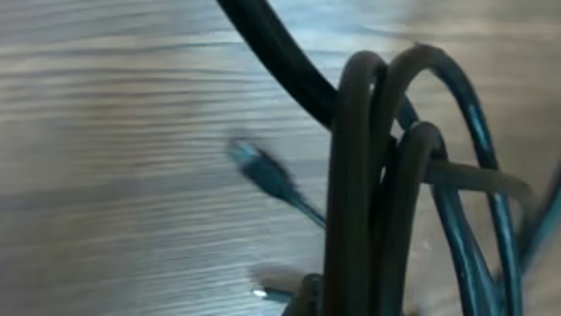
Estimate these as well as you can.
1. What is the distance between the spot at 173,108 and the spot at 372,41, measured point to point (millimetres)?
The distance is about 115 mm.
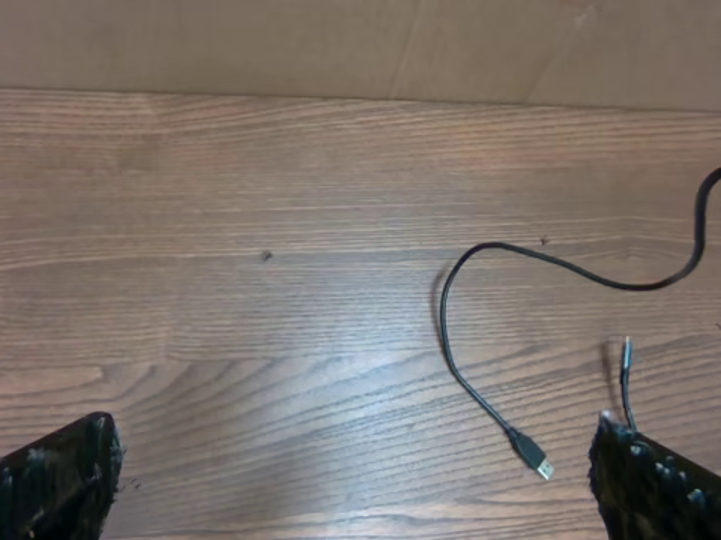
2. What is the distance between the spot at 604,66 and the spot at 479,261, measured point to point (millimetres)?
The distance is about 234 mm.
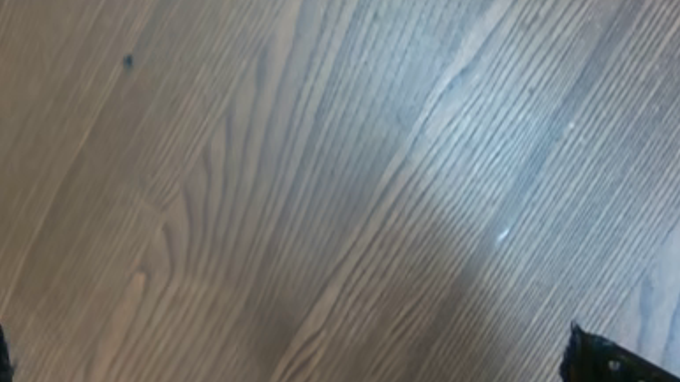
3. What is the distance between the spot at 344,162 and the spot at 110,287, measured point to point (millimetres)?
The distance is about 199 mm.
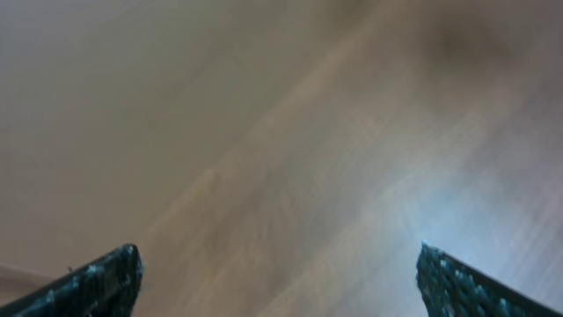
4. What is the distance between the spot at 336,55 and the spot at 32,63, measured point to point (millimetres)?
The distance is about 614 mm.
